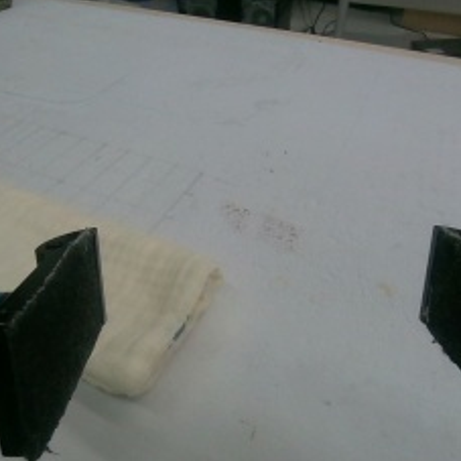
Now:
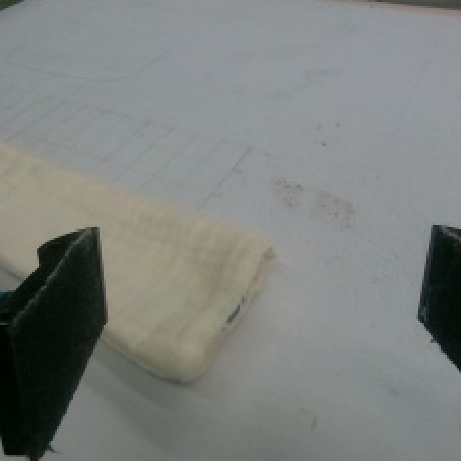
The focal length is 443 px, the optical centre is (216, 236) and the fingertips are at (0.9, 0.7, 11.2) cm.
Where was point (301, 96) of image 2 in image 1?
[252, 124]
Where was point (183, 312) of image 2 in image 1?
[133, 329]
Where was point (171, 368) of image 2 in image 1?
[119, 384]
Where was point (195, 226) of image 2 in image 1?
[147, 247]
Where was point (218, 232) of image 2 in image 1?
[168, 253]
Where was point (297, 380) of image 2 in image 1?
[239, 393]
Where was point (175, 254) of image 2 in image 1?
[126, 274]
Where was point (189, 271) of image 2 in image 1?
[140, 290]
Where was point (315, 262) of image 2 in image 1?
[259, 282]
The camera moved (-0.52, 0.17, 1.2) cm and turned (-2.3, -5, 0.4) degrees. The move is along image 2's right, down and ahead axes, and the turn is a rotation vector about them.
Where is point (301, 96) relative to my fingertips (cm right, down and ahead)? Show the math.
Match in image 1: (252, 124)
Lens distortion: small
Without the rotation = (252, 124) rotated by (2.3, 5, -0.4) degrees = (291, 103)
Parallax in x = 291 - 301 = -10 px
Pixels from centre = 291 - 216 = 75 px
Depth = (focal length * move right - pixels from centre * move ahead) / parallax = (443 * (-0.52) - 75 * 1.2) / (-10) = (-230.36 - 90) / (-10) = -320.36 / (-10) = 32.0 cm
Right of the camera = (x - centre x) * depth / focal length = (301 - 216) * 32.0 / 443 = 6.1 cm
Down from the camera = (y - centre y) * depth / focal length = (96 - 236) * 32.0 / 443 = -10.1 cm
Offset = (right, down, depth) - fingertips = (6.1, -10.1, 32.0) - (0.9, 0.7, 11.2) = (5.2, -10.8, 20.8) cm
Is that point where the fingertips would close? no
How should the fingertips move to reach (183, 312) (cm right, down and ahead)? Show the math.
Match in image 1: (133, 329)
Lens distortion: small
Without the rotation = (133, 329) rotated by (2.3, 5, -0.4) degrees = (174, 310)
Parallax in x = 174 - 183 = -9 px, too small to triangulate
Depth by eye ~ 16.9 cm
Right of the camera = (x - centre x) * depth / focal length = (183 - 216) * 16.9 / 443 = -1.3 cm
Down from the camera = (y - centre y) * depth / focal length = (312 - 236) * 16.9 / 443 = 2.9 cm
Offset = (right, down, depth) - fingertips = (-1.3, 2.9, 16.9) - (0.9, 0.7, 11.2) = (-2.2, 2.2, 5.7) cm
Is that point where the fingertips would close? no
